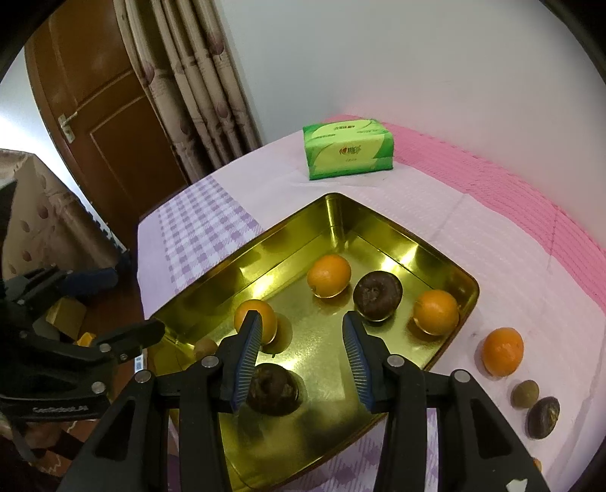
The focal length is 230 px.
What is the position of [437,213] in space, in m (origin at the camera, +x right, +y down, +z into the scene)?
(0.168, -0.055, 0.248)

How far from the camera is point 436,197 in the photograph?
26.6 centimetres

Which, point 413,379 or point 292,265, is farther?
point 292,265

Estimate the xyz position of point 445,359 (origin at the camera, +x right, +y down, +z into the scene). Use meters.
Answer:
(0.117, 0.082, 0.149)

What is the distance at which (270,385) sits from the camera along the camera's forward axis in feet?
0.482

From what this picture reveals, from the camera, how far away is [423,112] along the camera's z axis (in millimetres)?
361

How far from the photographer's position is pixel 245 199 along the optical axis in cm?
34.7

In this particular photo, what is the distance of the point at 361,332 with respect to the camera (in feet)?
0.305

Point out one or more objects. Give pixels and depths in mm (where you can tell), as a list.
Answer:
- gold metal tray (242, 250): 210 mm
- brown door (106, 125)
- small brownish fruit (525, 394)
- orange (268, 316): 181 mm
- curtain (197, 95): 792 mm
- dark fruit (544, 416)

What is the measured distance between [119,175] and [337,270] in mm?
1314

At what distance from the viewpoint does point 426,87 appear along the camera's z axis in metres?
0.310

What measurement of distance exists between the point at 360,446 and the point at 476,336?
131mm

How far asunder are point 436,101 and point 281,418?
53.4 cm

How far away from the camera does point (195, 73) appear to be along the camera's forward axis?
28.24 inches

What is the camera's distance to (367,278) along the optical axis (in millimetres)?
185

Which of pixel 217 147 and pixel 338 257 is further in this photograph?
pixel 217 147

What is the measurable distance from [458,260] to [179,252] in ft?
1.161

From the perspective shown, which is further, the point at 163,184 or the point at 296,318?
the point at 163,184
